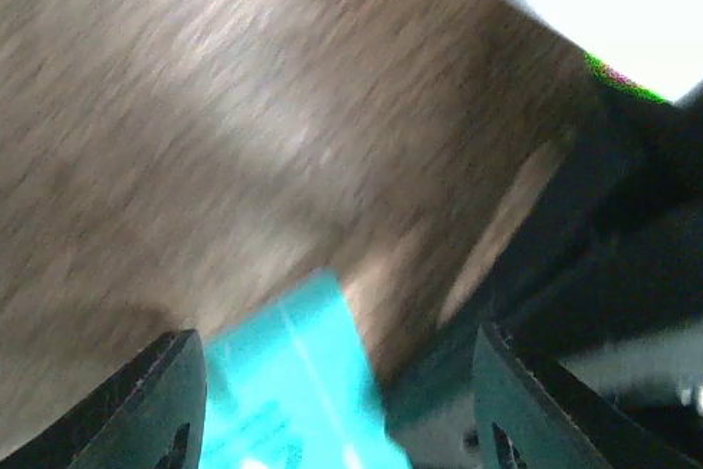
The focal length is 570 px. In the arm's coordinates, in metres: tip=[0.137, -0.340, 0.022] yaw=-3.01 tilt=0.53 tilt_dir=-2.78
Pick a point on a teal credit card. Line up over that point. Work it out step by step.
Teal credit card: pixel (293, 427)
Spot straight below the gripper: (295, 311)
Gap right in the image ≈ -0.002 m
Gap up in the image ≈ -0.026 m
Image right, in the arm's axes = (cos(yaw), sin(yaw)) = (cos(-3.01), sin(-3.01)) = (-0.991, -0.131)
Image up, in the arm's axes = (-sin(yaw), cos(yaw)) = (0.131, -0.991)
Move = gap right × image right + gap up × image up = -0.002 × (-0.991, -0.131) + (-0.026) × (0.131, -0.991) = (-0.001, 0.026) m
Goal = tip + move = (0.137, -0.340) + (-0.001, 0.026) = (0.136, -0.314) m
Length of the move = √((-0.001)² + 0.026²) = 0.026 m
Already lined up (within 0.02 m)? 0.026 ≥ 0.02, so no
